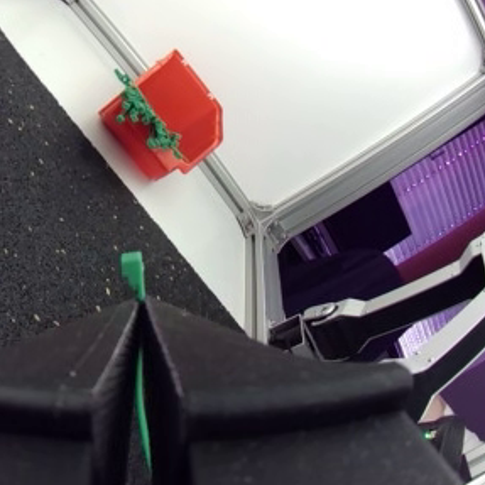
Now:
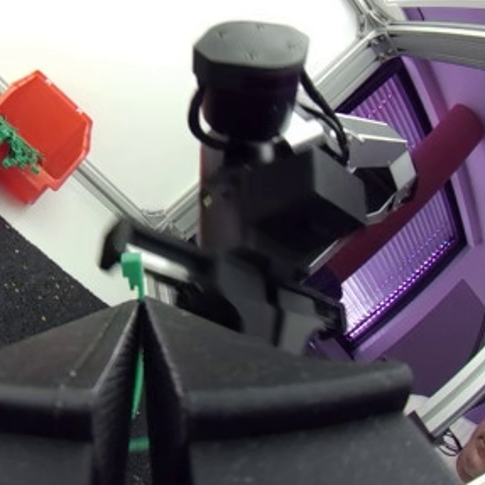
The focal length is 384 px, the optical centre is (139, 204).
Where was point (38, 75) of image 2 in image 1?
[175, 54]
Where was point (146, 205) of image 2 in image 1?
[255, 198]
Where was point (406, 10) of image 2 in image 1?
out of view
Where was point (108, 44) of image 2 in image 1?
[245, 35]
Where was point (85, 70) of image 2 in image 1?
[218, 55]
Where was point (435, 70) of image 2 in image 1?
out of view
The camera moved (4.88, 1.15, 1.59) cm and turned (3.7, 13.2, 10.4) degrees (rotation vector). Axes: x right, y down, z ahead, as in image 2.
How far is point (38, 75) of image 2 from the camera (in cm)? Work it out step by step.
Same point in image 1: (175, 54)
Lens distortion: too large to triangulate
Estimated depth ~ 64.3 cm
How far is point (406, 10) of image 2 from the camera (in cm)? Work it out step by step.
Same point in image 1: out of view, so can't triangulate
Estimated depth ~ 61.9 cm
